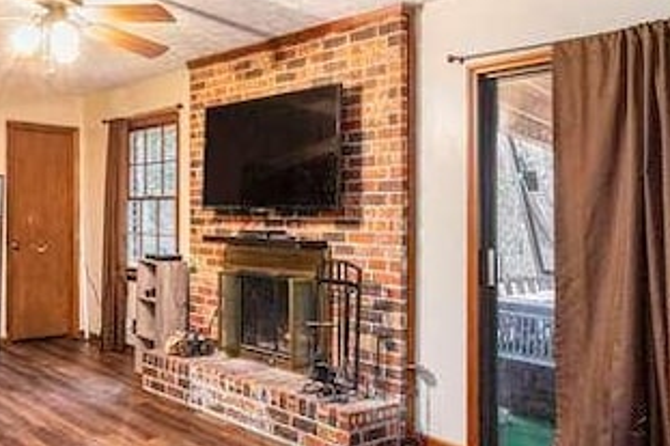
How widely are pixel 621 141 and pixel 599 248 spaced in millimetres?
463

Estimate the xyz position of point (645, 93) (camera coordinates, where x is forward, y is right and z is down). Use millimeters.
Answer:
(3139, 1234, -518)

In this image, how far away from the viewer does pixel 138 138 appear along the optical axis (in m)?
6.38

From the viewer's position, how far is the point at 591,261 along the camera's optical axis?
3.31 m

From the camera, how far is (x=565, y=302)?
3383 millimetres

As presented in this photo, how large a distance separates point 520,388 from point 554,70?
1.65m

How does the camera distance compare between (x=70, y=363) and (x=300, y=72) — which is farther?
(x=70, y=363)

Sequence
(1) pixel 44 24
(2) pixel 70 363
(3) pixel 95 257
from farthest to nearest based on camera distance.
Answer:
1. (3) pixel 95 257
2. (2) pixel 70 363
3. (1) pixel 44 24

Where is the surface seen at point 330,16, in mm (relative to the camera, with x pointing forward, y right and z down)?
(4262, -44, -1200)

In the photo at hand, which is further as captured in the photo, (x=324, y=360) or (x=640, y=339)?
(x=324, y=360)

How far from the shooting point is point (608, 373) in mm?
3208

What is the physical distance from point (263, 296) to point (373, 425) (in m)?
1.31

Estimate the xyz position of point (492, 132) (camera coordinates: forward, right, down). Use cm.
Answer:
(385, 78, -46)

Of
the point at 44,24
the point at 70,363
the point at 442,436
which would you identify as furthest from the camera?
the point at 70,363

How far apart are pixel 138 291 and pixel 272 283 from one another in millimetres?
1465

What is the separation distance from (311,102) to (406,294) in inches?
50.8

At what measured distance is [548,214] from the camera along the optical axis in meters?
3.76

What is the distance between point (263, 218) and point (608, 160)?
228 cm

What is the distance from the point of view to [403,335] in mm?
4012

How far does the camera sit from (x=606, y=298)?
10.7 feet

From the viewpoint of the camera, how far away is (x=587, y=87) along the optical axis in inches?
131

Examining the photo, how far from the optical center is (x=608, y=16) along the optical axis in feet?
11.1
